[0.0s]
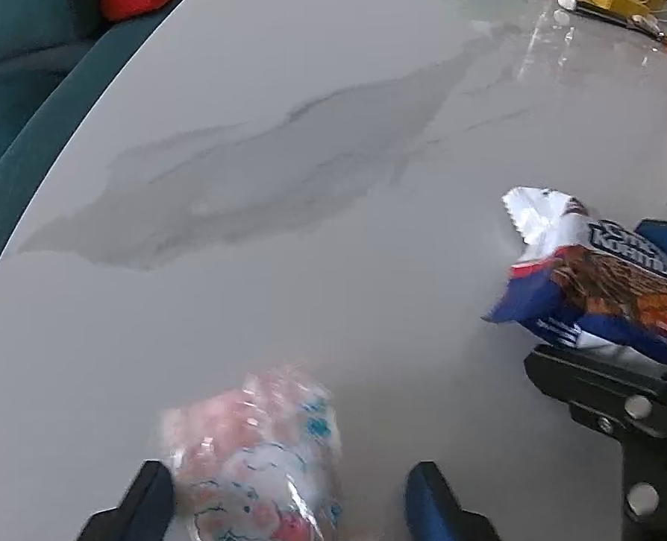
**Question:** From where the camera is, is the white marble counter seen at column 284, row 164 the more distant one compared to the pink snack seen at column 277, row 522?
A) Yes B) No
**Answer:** A) Yes

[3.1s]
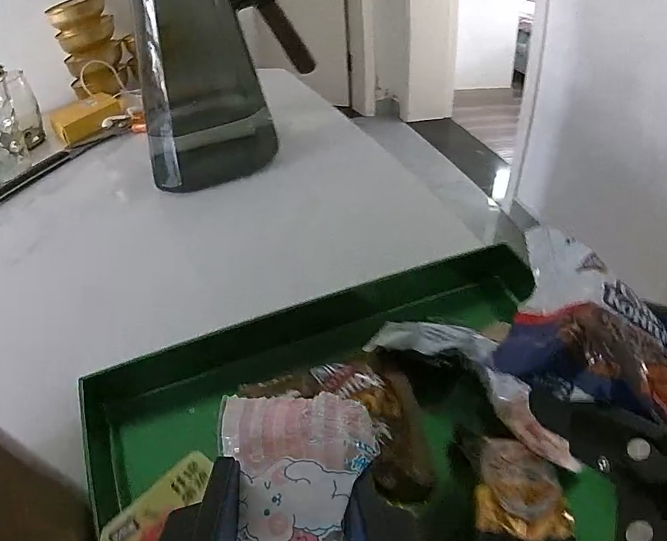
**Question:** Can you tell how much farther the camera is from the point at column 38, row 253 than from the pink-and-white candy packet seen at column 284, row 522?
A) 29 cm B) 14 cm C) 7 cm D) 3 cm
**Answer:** A) 29 cm

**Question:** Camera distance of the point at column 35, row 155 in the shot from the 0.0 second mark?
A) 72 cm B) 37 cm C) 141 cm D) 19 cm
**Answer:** B) 37 cm

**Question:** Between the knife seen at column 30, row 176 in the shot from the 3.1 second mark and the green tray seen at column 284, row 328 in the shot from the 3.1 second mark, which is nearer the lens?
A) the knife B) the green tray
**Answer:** B) the green tray

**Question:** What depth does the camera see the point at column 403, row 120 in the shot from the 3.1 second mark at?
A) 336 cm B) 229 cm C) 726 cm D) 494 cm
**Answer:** B) 229 cm

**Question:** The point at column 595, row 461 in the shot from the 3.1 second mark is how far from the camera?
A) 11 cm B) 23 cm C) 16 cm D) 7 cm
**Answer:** A) 11 cm

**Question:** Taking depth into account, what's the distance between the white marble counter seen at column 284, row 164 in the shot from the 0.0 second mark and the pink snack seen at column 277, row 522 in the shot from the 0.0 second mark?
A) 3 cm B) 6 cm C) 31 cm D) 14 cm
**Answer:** D) 14 cm

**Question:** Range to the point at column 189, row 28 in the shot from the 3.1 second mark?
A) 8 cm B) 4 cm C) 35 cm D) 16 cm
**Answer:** C) 35 cm

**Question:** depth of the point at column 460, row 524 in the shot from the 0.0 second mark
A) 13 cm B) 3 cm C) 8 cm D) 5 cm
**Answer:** C) 8 cm

